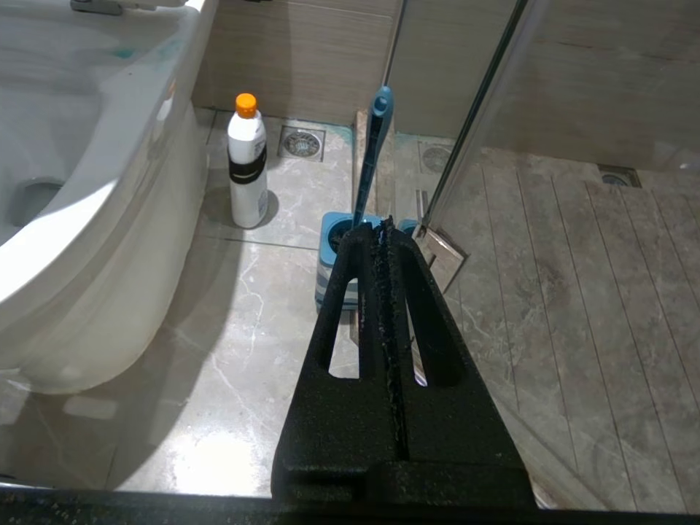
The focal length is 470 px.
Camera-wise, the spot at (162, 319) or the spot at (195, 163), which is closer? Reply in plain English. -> The spot at (162, 319) is closer.
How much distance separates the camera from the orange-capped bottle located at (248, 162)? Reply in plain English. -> I'd estimate 0.686m.
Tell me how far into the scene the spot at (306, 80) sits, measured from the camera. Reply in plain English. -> Close to 0.938m.
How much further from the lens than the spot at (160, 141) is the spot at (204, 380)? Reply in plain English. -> The gap is 0.206m.
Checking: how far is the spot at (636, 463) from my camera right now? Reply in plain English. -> It's 0.653m away.
